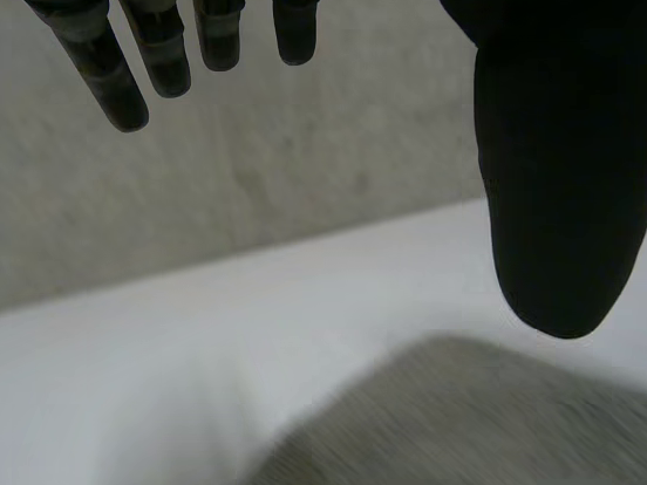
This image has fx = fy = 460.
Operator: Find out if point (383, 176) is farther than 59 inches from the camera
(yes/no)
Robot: No
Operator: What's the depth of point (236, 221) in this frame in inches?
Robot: 26.3 inches
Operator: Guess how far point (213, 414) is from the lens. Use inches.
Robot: 12.7 inches
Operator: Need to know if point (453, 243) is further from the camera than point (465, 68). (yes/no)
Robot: No
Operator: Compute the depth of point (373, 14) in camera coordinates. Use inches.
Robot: 26.6 inches
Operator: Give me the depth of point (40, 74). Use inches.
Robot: 21.0 inches
